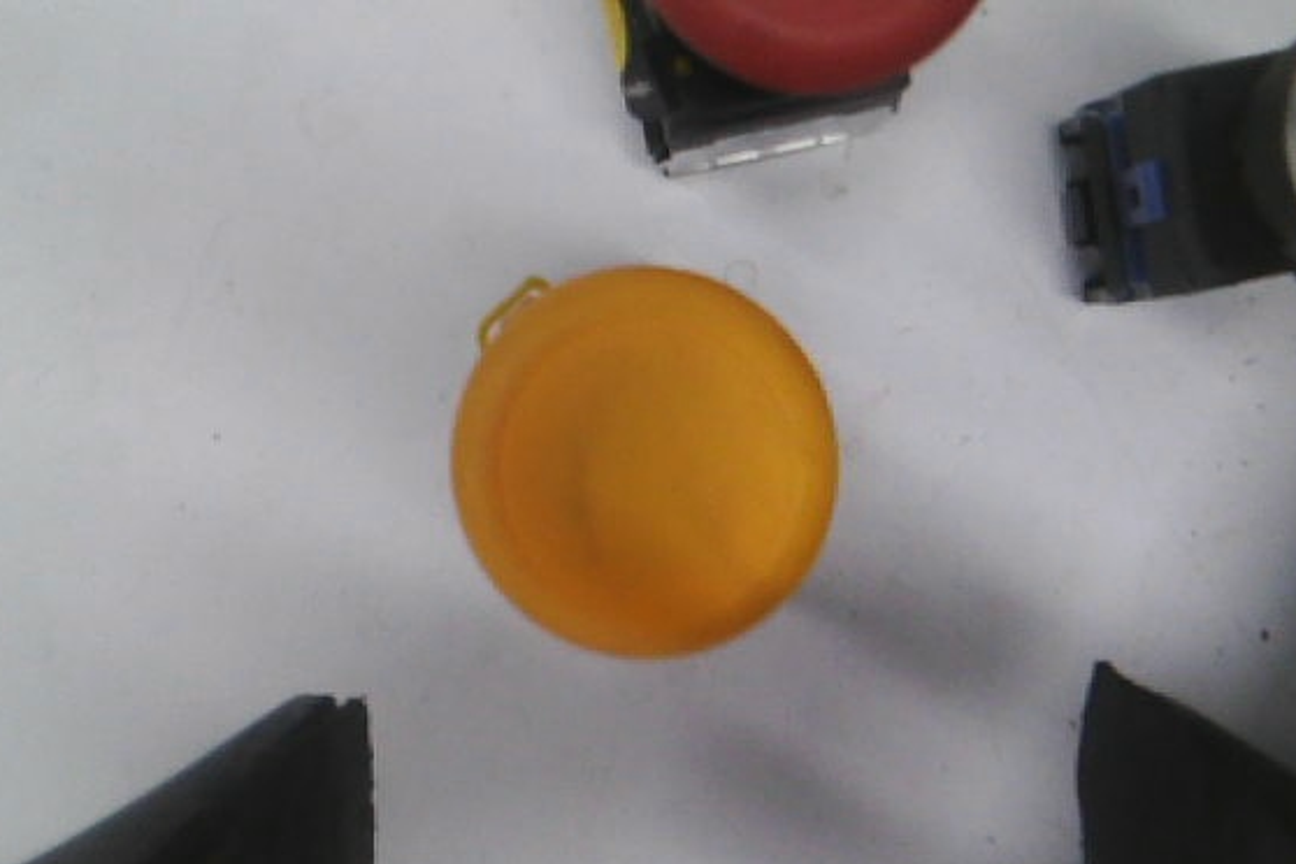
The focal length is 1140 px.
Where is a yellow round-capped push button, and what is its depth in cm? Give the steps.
Pixel: (646, 470)
Opposite edges: (645, 268), (645, 656)
Size in pixels = 656 - 268 = 388 px
Actual size ≈ 3.8 cm
Distance = focal length * actual size / size in pixels = 1140 * 3.8 / 388 = 11.2 cm
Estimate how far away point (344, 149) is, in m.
0.176
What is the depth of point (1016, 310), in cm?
18.7
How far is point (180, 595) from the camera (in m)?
0.181
